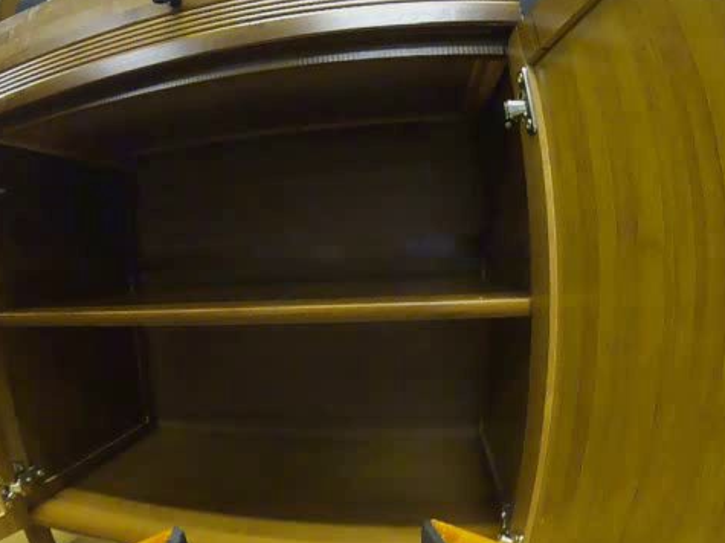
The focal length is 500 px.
depth of point (673, 408): 17.0 cm.
point (690, 435)/point (573, 333) closer to camera: Point (690, 435).
range to point (571, 202): 28.6 cm.
